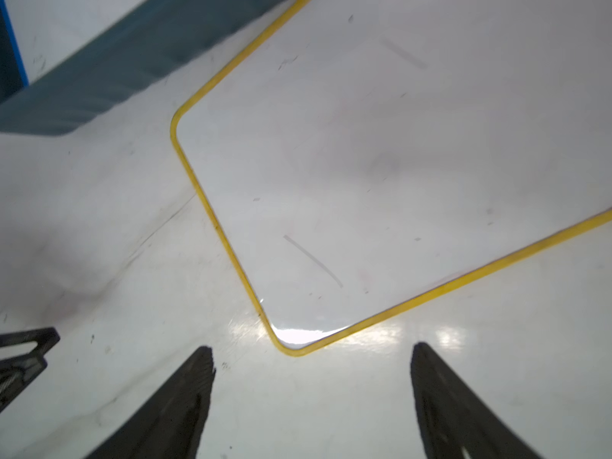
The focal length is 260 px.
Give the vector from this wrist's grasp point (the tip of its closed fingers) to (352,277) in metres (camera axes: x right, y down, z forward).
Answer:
(0.033, -0.014, 0.097)

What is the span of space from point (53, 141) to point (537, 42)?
409 mm

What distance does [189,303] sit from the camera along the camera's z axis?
9.34 inches

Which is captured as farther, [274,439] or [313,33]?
[274,439]

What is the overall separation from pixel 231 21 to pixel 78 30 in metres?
0.171

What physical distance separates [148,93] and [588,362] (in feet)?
1.212

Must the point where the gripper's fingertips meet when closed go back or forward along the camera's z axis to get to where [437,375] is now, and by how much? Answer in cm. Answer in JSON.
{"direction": "back", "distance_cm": 1.9}

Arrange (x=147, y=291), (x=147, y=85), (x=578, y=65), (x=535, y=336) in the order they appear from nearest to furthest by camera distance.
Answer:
(x=578, y=65) → (x=535, y=336) → (x=147, y=85) → (x=147, y=291)

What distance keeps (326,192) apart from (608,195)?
0.547 ft

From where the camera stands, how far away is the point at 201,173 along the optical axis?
0.217m

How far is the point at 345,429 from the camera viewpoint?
0.210 m

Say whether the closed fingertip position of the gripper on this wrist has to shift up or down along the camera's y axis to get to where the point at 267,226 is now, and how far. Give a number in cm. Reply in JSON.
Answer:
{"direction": "up", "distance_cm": 5.0}

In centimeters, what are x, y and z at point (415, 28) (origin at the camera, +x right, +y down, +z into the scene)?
(7.2, -12.2, 16.2)

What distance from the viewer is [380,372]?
196 mm

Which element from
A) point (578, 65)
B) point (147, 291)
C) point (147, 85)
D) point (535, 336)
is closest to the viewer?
point (578, 65)

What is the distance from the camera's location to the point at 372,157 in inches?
7.06

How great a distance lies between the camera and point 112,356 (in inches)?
10.70

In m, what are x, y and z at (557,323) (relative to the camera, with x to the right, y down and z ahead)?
(0.158, 0.055, 0.160)

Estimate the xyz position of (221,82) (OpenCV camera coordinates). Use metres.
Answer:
(-0.068, -0.110, 0.203)

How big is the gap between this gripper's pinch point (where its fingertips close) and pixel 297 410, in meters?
0.155

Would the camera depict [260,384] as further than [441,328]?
Yes

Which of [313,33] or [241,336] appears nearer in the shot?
[313,33]

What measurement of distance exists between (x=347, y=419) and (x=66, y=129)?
13.62 inches

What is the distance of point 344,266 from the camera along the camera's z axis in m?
0.194

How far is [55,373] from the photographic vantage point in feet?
0.989

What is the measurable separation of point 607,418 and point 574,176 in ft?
0.462

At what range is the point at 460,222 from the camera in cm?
16.8
